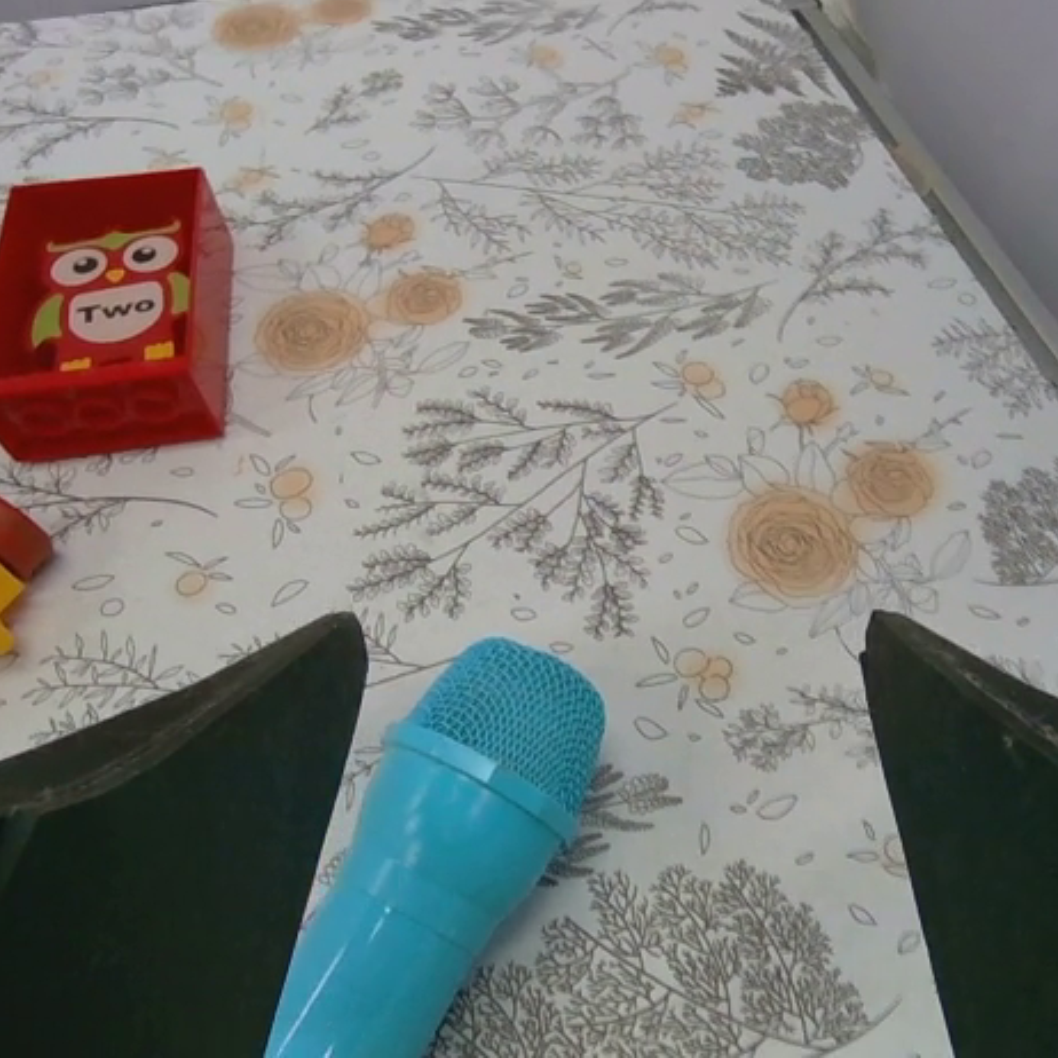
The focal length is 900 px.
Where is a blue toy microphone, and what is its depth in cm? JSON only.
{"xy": [484, 777], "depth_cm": 18.7}
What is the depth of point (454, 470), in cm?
28.7
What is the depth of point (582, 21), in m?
0.429
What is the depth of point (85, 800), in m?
0.074
